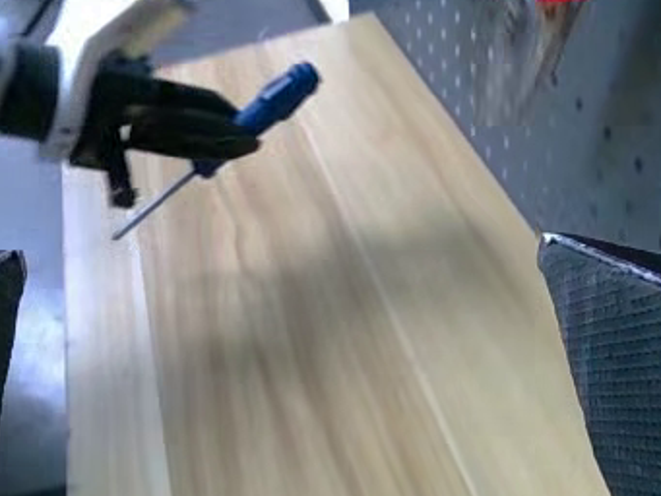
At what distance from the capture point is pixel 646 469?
0.09 m

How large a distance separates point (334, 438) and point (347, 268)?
0.370 feet

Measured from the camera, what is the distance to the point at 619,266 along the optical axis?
0.09 meters

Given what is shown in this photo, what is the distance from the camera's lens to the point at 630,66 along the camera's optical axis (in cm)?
31.2

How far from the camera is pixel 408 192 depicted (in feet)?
1.61

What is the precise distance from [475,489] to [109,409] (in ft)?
0.60

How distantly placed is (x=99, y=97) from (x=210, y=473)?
188 mm

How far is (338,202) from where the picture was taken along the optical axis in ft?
1.61

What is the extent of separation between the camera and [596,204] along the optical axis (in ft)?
1.24

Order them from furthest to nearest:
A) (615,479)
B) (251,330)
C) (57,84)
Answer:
(251,330)
(57,84)
(615,479)

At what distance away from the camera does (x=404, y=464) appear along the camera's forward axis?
0.36 m

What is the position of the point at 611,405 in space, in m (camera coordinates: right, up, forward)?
(0.032, -0.018, 0.093)

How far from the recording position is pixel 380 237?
0.47 metres

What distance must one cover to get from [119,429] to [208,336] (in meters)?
0.07

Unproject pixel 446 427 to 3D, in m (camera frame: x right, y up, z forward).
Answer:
(0.053, -0.083, 0.371)

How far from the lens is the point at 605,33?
12.64 inches

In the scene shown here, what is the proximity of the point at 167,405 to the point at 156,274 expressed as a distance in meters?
0.10

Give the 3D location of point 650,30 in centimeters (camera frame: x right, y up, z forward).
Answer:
(11.5, 8.0, 29.2)

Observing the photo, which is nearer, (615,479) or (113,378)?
(615,479)

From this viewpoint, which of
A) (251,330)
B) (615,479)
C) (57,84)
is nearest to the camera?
(615,479)

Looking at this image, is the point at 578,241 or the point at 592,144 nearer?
the point at 578,241

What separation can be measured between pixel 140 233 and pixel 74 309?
69 mm

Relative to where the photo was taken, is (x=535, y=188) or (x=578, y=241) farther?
(x=535, y=188)
